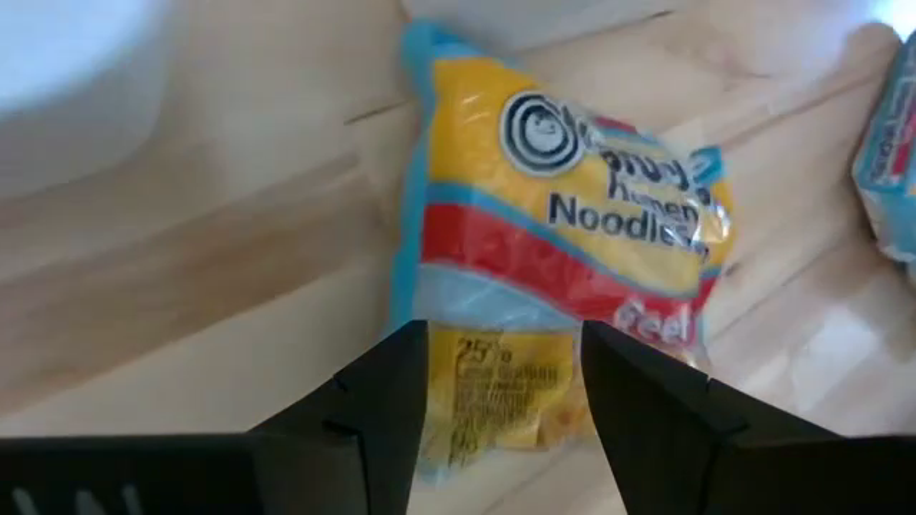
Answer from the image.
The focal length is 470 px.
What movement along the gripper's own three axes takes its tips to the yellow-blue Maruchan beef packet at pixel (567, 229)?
right: 1.7 cm, up: 2.2 cm and forward: 2.0 cm
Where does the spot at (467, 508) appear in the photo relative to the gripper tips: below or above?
below
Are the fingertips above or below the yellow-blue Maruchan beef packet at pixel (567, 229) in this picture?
below
